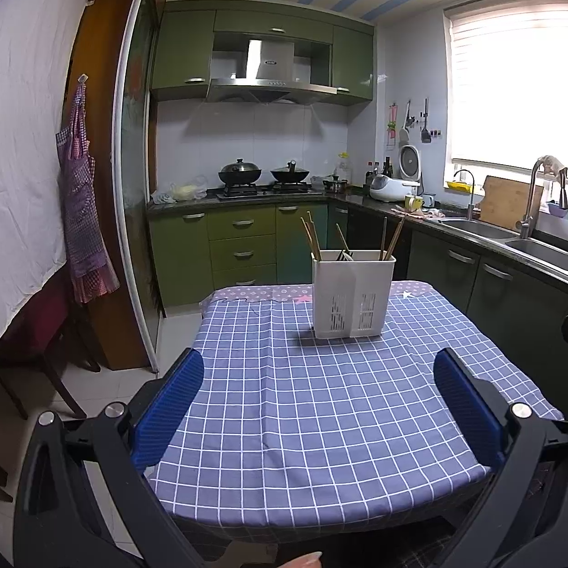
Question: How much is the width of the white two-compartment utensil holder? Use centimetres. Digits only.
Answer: 13.8

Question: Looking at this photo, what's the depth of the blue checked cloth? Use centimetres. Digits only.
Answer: 31.5

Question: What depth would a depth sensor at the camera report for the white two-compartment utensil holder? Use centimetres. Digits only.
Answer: 48.7

